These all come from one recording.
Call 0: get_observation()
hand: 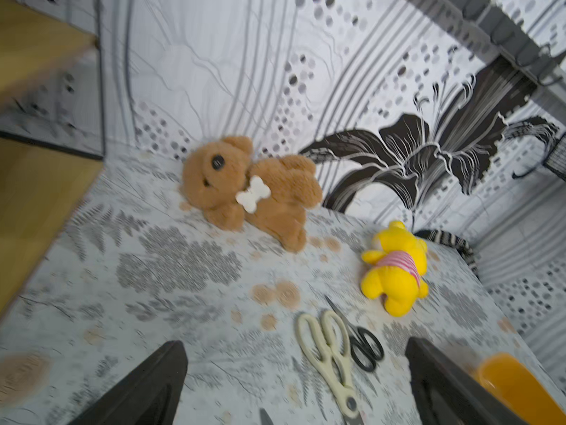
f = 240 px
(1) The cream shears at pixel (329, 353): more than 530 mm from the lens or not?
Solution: no
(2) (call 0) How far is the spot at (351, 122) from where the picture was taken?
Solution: It's roughly 490 mm from the lens.
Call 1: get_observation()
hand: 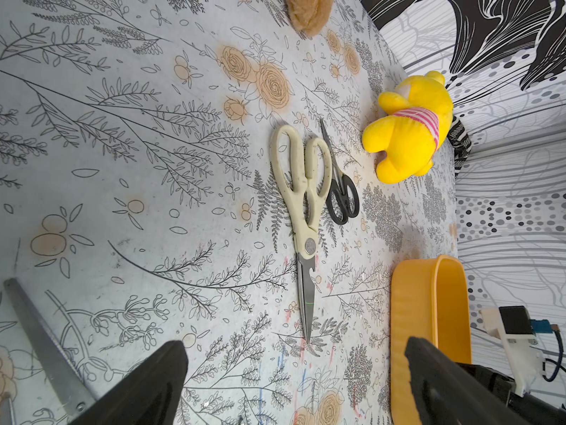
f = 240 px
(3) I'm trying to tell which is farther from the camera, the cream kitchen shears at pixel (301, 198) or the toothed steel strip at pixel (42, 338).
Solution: The cream kitchen shears, it's more distant.
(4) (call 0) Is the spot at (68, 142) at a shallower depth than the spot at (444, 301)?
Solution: yes
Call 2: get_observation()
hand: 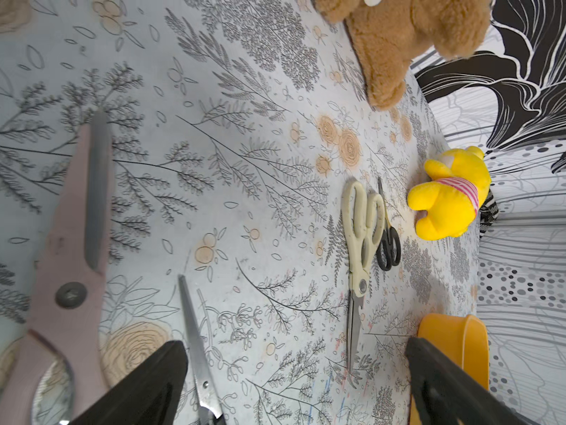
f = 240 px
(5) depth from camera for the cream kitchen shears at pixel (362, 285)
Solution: 271 mm, roughly.
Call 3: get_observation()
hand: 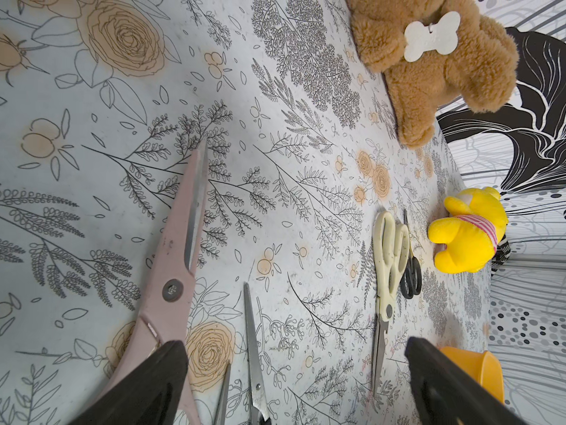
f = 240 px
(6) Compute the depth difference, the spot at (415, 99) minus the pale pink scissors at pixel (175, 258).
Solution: 172 mm behind.
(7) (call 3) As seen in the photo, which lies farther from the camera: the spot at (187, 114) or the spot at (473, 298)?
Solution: I think the spot at (473, 298).
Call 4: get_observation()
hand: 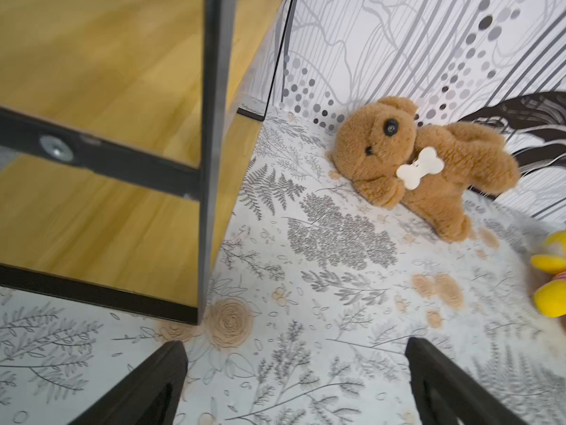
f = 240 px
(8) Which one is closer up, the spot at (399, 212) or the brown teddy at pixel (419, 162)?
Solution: The brown teddy at pixel (419, 162), by the look of it.
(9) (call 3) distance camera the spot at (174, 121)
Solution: It's about 151 mm away.
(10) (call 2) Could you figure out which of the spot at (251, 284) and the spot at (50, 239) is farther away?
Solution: The spot at (251, 284) lies farther out.
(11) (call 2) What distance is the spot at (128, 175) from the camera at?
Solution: Looks like 142 mm.
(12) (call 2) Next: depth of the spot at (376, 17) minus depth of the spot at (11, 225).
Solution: That's about 140 mm.
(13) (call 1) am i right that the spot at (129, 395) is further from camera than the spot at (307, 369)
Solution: no
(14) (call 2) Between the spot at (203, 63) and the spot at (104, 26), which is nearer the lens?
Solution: That would be the spot at (104, 26).
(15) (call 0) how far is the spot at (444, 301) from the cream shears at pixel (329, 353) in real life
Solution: That's roughly 364 mm.
